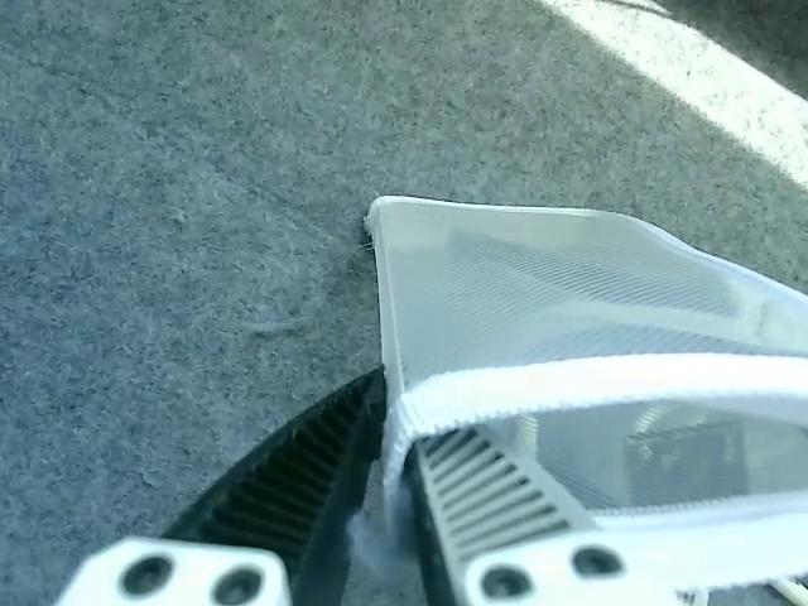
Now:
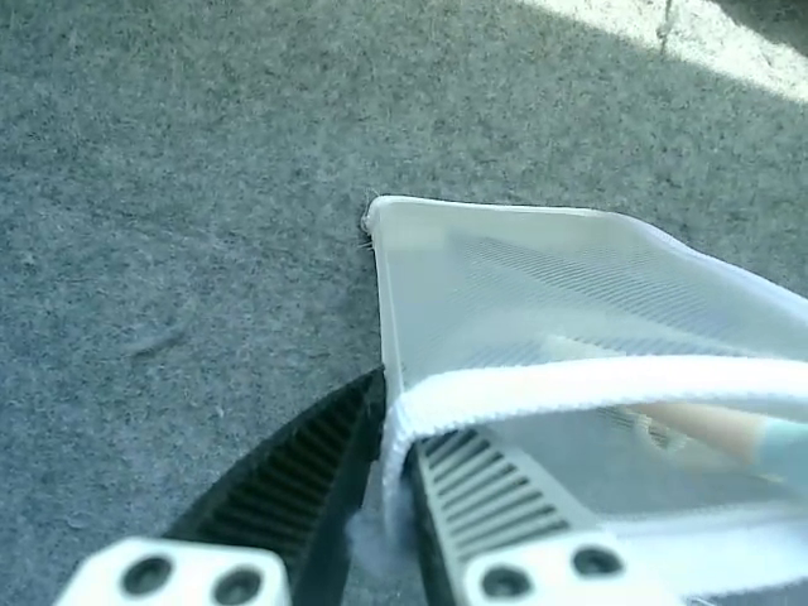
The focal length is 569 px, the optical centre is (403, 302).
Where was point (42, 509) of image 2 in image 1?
[121, 456]
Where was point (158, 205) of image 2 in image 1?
[312, 201]
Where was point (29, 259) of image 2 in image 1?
[179, 218]
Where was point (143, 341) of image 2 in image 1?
[262, 324]
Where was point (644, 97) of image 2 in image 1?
[786, 225]
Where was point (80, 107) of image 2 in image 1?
[265, 91]
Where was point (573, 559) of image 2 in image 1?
on the gripper
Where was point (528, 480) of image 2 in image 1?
on the gripper
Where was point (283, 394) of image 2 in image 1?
hidden
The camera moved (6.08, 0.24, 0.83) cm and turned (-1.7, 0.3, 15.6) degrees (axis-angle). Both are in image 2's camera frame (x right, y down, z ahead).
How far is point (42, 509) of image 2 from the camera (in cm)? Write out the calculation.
Match in image 1: (121, 456)
Lens distortion: small
Corrected for the turn = (121, 456) rotated by (1.7, -0.3, -15.6) degrees = (169, 508)
Shift in x = 169 − 42 = 127 px
Pixels from centre = 169 − 403 = -234 px
Depth = (focal length × move right − pixels from centre × move ahead) ÷ shift = (569 × 6.08 − (-234) × 0.83) ÷ 127 = (3459.52 − (-194.22)) ÷ 127 = 3653.74 ÷ 127 = 28.8 cm
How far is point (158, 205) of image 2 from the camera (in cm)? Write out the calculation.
Match in image 1: (312, 201)
Lens distortion: small
Corrected for the turn = (312, 201) rotated by (1.7, -0.3, -15.6) degrees = (282, 212)
Shift in x = 282 − 158 = 124 px
Pixels from centre = 282 − 403 = -121 px
Depth = (focal length × move right − pixels from centre × move ahead) ÷ shift = (569 × 6.08 − (-121) × 0.83) ÷ 124 = (3459.52 − (-100.43)) ÷ 124 = 3559.95 ÷ 124 = 28.7 cm
